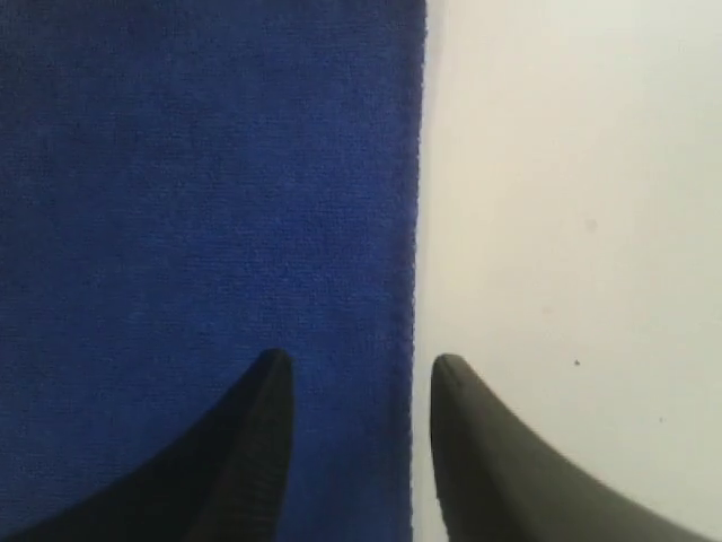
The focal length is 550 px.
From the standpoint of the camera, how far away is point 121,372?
14.2cm

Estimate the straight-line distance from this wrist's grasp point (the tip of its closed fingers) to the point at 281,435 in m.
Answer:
0.02

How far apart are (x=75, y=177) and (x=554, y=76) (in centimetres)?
12.5

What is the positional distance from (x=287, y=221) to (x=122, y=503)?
0.08m

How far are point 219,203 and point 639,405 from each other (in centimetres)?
11.7

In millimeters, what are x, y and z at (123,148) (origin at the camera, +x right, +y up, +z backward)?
(-60, 25, -143)

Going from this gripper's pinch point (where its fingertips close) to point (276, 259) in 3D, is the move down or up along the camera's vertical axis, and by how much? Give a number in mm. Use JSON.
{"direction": "up", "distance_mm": 29}

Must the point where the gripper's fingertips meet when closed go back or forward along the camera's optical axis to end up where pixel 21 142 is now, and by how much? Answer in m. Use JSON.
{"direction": "forward", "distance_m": 0.024}

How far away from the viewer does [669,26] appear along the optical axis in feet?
0.46

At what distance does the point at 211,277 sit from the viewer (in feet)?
0.46

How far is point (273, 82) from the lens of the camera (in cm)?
14.1

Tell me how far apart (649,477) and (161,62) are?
0.527ft

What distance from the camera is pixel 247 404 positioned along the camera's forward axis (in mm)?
91

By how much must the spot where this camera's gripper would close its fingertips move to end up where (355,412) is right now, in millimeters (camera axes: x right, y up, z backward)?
(0, -10, -20)

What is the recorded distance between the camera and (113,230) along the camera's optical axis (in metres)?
0.14

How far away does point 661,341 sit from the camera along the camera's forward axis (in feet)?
0.46

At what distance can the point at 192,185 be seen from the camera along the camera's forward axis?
0.14 m

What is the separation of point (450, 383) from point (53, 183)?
0.367 feet

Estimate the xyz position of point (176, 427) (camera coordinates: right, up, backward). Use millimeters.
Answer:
(-46, -45, -141)

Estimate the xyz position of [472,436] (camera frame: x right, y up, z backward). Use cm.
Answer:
(1.7, -2.9, -8.5)

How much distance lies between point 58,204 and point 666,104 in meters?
0.16

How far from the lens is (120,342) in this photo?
0.14 m
